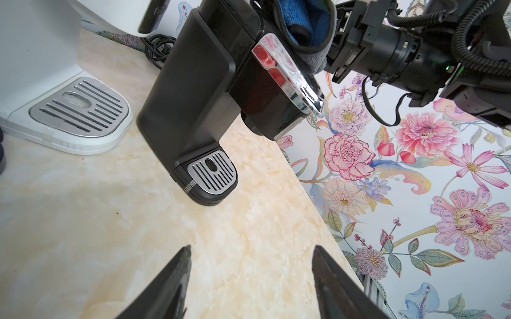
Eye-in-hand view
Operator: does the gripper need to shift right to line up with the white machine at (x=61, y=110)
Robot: No
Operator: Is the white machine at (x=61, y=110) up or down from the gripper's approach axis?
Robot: Up
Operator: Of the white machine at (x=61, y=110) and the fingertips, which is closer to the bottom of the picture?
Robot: The fingertips
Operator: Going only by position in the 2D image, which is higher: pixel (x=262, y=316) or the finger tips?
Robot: The finger tips
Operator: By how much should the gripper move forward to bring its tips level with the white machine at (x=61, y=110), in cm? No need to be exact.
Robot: ~15 centimeters
